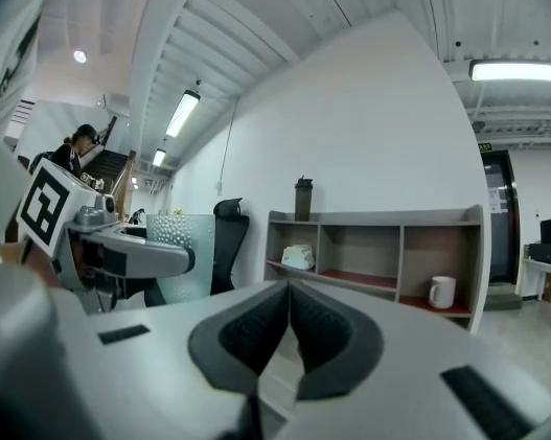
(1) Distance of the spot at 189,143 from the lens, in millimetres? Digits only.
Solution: 2979
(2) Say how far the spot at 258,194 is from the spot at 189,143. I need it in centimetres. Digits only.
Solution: 292.7
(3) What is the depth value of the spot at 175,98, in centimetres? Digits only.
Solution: 169.0
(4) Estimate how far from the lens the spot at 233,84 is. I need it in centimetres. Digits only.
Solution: 151.1
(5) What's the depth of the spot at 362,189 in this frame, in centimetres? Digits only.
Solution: 63.0
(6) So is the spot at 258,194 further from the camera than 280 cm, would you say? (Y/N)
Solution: N
